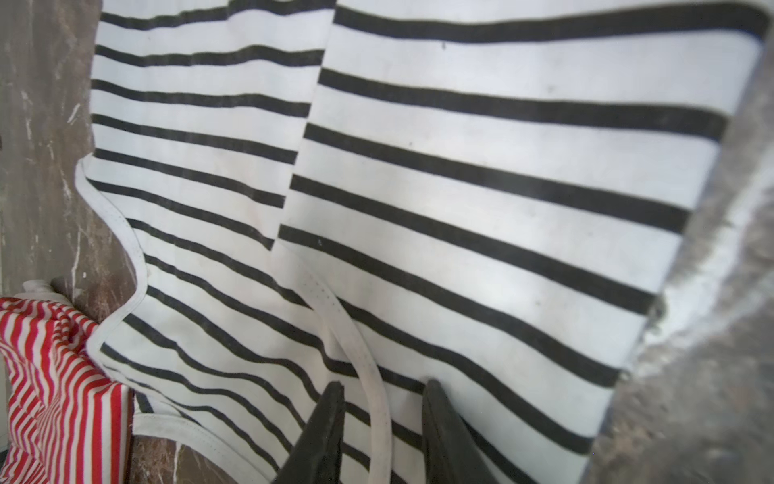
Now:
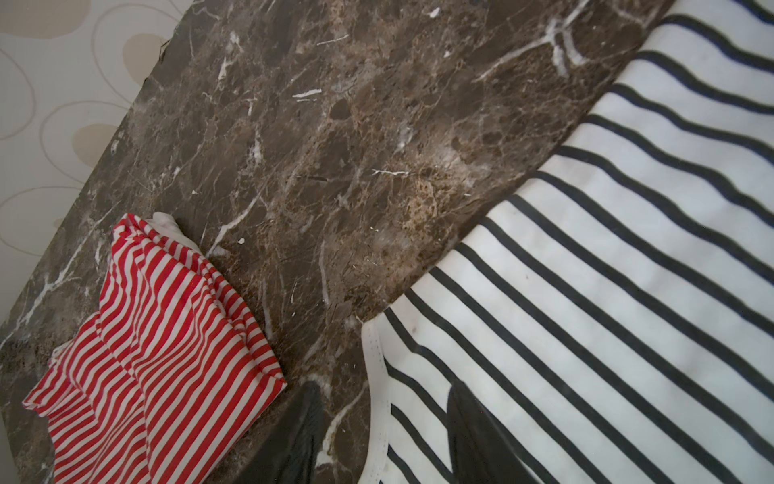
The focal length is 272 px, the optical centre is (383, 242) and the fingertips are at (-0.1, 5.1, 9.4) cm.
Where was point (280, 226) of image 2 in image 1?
[98, 247]
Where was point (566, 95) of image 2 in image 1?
out of view
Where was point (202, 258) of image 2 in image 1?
[60, 304]
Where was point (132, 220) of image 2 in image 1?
out of view
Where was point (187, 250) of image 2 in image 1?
[42, 303]
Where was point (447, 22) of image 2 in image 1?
out of view
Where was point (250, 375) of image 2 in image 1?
[92, 391]
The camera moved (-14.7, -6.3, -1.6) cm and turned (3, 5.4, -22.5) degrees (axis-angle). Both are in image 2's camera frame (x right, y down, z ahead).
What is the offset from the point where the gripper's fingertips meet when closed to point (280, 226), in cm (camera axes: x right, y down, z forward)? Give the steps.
In image 1: (98, 247)
Lens distortion: small
Corrected for the turn = (98, 247) rotated by (-3, -5.4, 22.5) degrees = (62, 136)
Parallax in x = 62 - 280 = -218 px
Pixels from centre = 62 - 383 = -321 px
Depth = (focal length × move right - pixels from centre × move ahead) / parallax = (272 × (-14.7) - (-321) × (-1.6)) / (-218) = (-3998.4 - 513.6) / (-218) = -4512 / (-218) = 20.7 cm
Right of the camera = (x - centre x) × depth / focal length = (280 - 383) × 20.7 / 272 = -7.8 cm
Down from the camera = (y - centre y) × depth / focal length = (226 - 242) × 20.7 / 272 = -1.2 cm
From the fingertips = (right, down, depth) - fingertips = (-7.8, -1.2, 20.7) - (-0.1, 5.1, 9.4) = (-7.7, -6.3, 11.3) cm
Would closing now pinch that exact spot? no
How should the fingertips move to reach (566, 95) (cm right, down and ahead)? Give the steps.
In image 1: out of view, so can't triangulate
Estimated depth ≈ 14.9 cm
Right of the camera ≈ 10.1 cm
Down from the camera ≈ -7.6 cm
From the fingertips = (right, down, depth) - fingertips = (10.1, -7.6, 14.9) - (-0.1, 5.1, 9.4) = (10.2, -12.7, 5.5) cm
Would closing now pinch that exact spot? no
